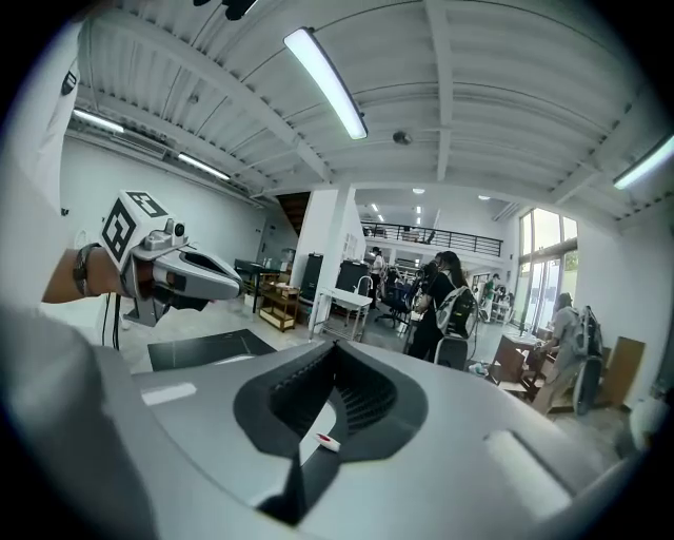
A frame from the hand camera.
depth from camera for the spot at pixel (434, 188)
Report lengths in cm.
Approximately 206.8 cm

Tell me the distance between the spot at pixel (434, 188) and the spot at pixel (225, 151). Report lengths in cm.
Approximately 383.7 cm

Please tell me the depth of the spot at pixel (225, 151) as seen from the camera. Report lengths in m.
Approximately 2.373 m

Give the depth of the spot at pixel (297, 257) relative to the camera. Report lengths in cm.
Approximately 325.7 cm

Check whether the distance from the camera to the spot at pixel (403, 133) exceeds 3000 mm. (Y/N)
N

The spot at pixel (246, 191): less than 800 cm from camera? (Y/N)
Y

